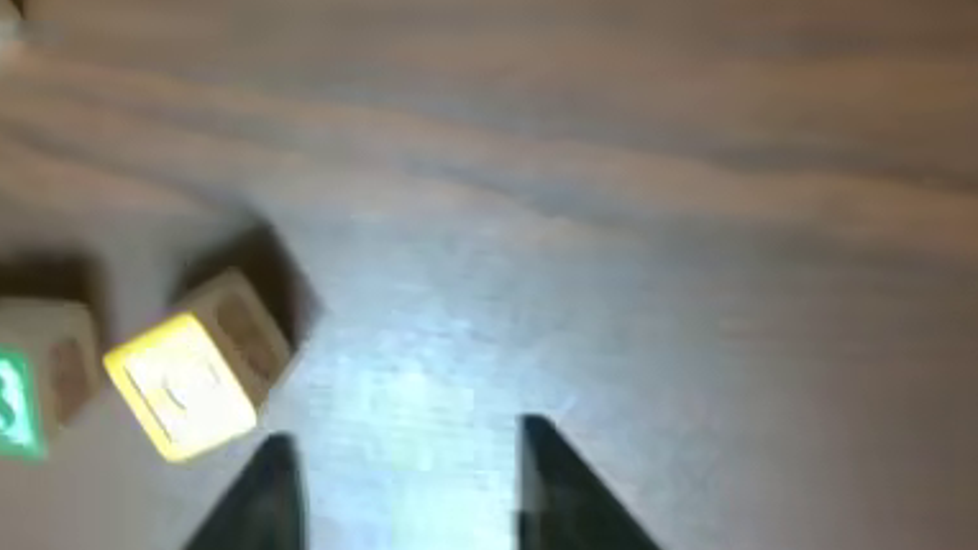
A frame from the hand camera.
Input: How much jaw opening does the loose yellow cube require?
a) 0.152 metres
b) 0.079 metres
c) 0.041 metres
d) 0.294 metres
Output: c
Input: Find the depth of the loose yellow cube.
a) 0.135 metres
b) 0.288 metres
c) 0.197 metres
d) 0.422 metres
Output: c
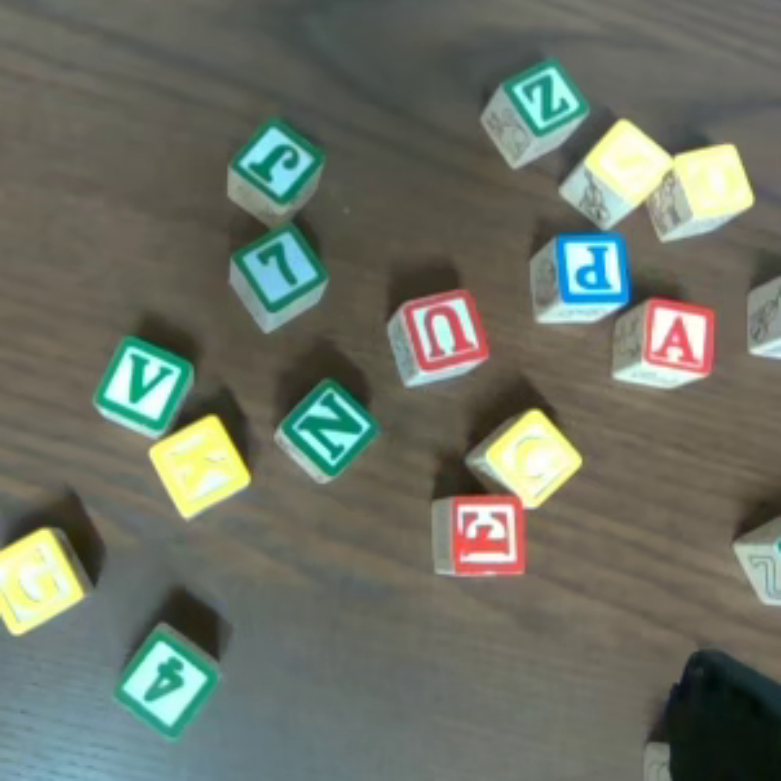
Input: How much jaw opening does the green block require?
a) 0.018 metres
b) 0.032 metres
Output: b
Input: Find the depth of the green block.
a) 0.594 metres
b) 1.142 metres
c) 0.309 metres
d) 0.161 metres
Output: c
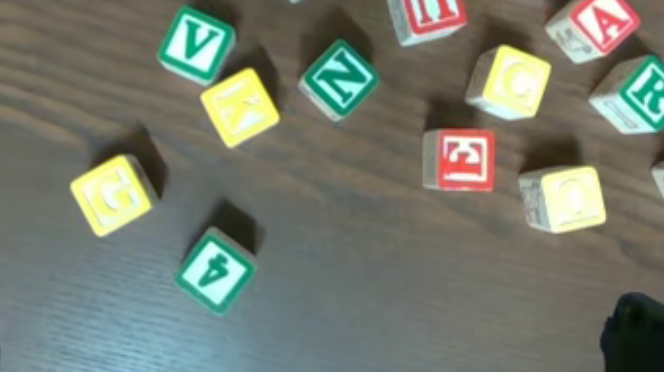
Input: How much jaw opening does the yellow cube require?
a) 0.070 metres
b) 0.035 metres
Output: b
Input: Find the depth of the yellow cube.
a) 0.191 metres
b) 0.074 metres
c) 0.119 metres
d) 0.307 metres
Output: d
